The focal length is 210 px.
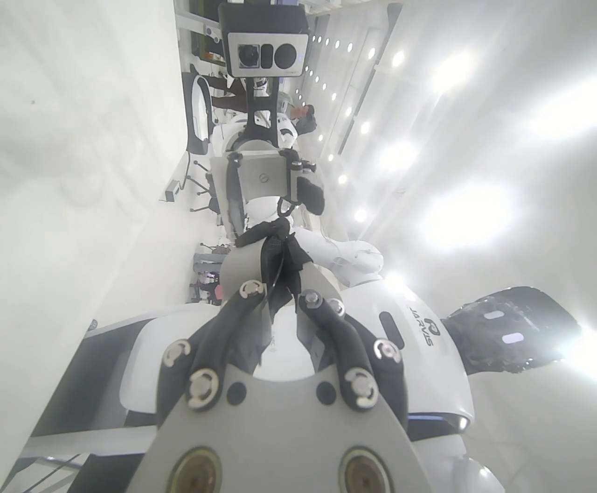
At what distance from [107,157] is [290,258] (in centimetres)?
31.8

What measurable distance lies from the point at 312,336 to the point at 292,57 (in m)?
0.204

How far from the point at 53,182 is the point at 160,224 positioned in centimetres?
219.0

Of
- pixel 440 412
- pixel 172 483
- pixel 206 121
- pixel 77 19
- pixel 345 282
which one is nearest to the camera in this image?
pixel 172 483

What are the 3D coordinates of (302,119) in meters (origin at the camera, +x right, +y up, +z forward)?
(0.183, 1.453, 2.412)

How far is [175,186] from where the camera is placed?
227.1 centimetres

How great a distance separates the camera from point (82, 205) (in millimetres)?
244

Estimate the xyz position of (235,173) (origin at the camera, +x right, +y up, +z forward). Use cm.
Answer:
(-4.4, 6.0, 17.5)

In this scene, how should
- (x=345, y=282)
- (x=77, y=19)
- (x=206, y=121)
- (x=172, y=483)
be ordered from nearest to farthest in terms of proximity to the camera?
(x=172, y=483)
(x=77, y=19)
(x=345, y=282)
(x=206, y=121)

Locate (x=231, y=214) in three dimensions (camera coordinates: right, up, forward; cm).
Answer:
(-4.8, 2.6, 17.9)

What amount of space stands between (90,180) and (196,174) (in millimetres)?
3264

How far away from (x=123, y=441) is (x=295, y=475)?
469 mm

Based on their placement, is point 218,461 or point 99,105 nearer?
point 218,461

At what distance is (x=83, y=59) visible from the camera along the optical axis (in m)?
0.228

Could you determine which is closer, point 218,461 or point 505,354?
point 218,461

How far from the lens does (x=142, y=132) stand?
36.3 cm

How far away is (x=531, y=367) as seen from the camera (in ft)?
1.400

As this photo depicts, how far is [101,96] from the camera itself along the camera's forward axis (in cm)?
26.0

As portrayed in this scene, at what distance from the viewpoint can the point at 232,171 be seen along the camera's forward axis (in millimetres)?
173

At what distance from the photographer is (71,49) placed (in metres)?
0.212

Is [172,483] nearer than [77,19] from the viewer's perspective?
Yes

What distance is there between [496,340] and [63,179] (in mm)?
774

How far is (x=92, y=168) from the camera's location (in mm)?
254
